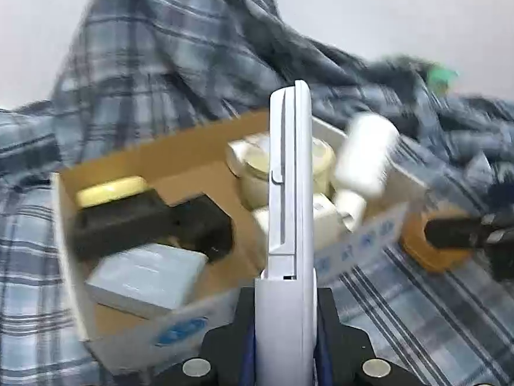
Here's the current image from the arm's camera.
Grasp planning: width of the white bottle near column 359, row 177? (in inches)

1.4 in

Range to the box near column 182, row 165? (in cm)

32.2 cm

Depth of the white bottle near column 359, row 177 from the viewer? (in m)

0.244 m

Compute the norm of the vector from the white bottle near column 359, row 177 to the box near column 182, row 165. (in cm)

16.5 cm

